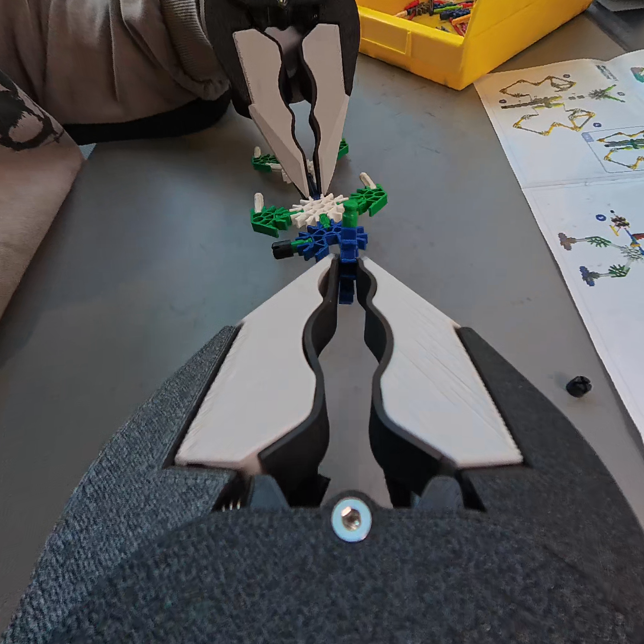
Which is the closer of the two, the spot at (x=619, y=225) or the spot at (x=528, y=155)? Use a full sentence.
Of the spot at (x=528, y=155) and the spot at (x=619, y=225), the one nearer the lens is the spot at (x=619, y=225).

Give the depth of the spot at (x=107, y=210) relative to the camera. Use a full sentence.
Measured from the camera, the spot at (x=107, y=210) is 315 mm away.

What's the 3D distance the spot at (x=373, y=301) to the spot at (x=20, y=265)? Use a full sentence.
The spot at (x=373, y=301) and the spot at (x=20, y=265) sit about 285 mm from each other.

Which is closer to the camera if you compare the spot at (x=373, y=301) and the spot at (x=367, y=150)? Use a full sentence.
Of the spot at (x=373, y=301) and the spot at (x=367, y=150), the camera is closer to the spot at (x=373, y=301).

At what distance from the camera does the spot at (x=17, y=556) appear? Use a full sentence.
Looking through the camera, the spot at (x=17, y=556) is about 189 mm away.

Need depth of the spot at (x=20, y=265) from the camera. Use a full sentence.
From the viewpoint of this photo, the spot at (x=20, y=265) is 269 mm away.

